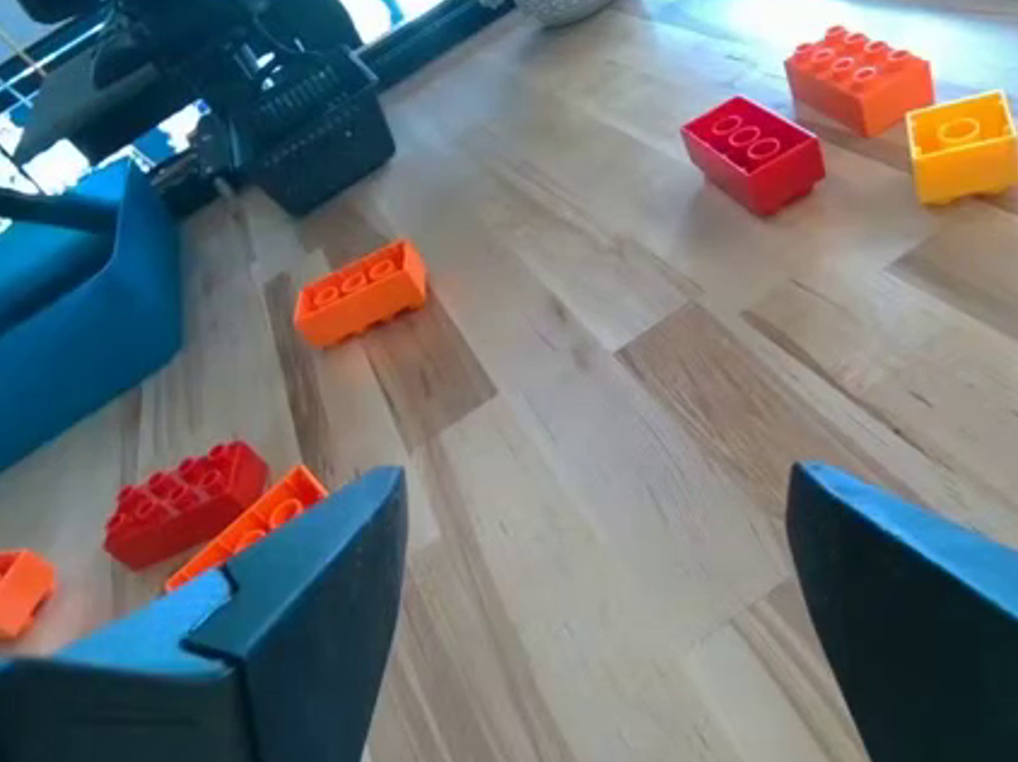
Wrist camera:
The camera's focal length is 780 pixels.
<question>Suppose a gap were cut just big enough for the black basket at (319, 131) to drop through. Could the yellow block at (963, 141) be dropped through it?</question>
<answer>Yes.</answer>
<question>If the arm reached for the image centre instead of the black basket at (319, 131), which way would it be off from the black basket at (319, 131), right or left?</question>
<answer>Right.</answer>
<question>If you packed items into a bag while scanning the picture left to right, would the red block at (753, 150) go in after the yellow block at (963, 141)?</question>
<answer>No.</answer>
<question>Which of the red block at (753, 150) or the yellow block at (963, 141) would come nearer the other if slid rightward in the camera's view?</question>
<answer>The red block.</answer>
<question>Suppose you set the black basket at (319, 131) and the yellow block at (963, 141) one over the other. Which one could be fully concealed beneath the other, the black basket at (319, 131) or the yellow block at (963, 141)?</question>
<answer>The yellow block.</answer>
